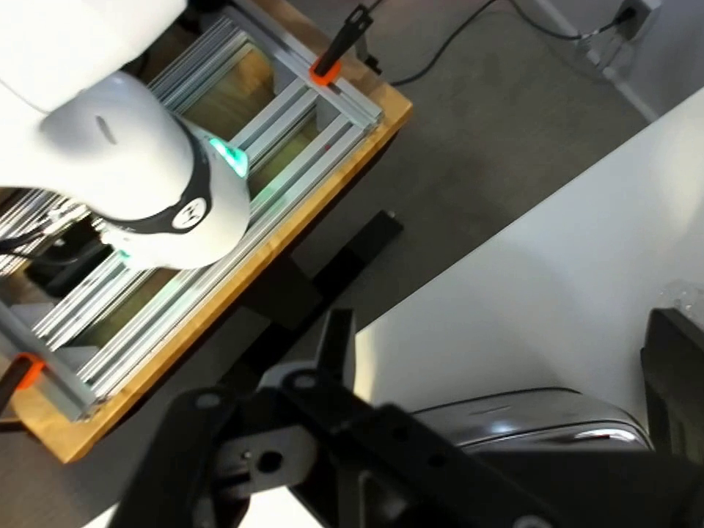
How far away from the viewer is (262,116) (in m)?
0.67

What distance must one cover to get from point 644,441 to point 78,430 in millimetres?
575

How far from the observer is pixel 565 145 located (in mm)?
1376

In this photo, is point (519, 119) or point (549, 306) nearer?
point (549, 306)

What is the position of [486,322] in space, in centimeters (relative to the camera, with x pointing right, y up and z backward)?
(15.2, -6.6, -59.5)

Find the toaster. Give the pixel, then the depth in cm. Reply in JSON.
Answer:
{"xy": [515, 418], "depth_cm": 41.0}

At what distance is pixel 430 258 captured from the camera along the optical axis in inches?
52.62

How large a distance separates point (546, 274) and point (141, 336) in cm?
46.9

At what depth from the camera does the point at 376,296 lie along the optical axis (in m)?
1.33

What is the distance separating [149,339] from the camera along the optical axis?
63.4 centimetres

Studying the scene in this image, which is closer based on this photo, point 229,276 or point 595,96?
point 229,276

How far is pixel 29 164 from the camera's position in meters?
0.39

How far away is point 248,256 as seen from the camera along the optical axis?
2.177 ft

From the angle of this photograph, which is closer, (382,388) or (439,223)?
(382,388)

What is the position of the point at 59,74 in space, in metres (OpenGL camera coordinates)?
(-0.164, 0.107, -0.323)

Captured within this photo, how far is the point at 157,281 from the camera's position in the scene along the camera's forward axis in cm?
64.8

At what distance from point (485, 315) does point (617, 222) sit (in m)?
0.19

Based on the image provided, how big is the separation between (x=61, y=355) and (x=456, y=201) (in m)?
0.97
